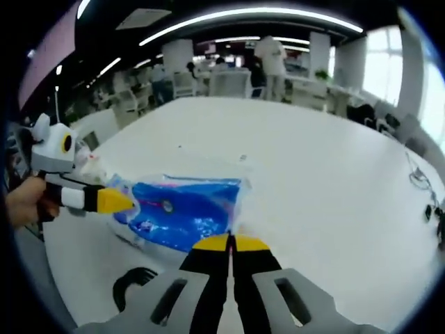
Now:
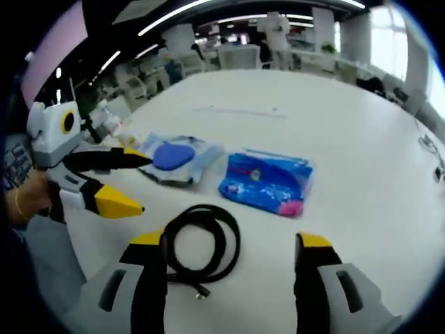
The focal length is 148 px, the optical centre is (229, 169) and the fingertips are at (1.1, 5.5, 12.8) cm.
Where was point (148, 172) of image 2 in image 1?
[109, 222]
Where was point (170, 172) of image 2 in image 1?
[123, 227]
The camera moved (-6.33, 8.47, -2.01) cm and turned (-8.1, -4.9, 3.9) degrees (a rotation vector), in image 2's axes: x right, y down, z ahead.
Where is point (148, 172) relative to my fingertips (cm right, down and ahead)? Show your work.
Match in image 1: (109, 222)
Lens distortion: too large to triangulate
Estimated depth: about 27.0 cm
Right of the camera: about -16.6 cm
Down from the camera: about 0.5 cm
From the fingertips = (right, down, depth) - fingertips = (-16.6, 0.5, 27.0) - (1.1, 5.5, 12.8) = (-17.7, -5.0, 14.2) cm
Between the fingers? no
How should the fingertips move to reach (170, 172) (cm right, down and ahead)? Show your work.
Match in image 1: (123, 227)
Lens distortion: too large to triangulate
Estimated depth: about 26.4 cm
Right of the camera: about -11.3 cm
Down from the camera: about 0.6 cm
From the fingertips = (right, down, depth) - fingertips = (-11.3, 0.6, 26.4) - (1.1, 5.5, 12.8) = (-12.4, -4.9, 13.6) cm
Between the fingers? no
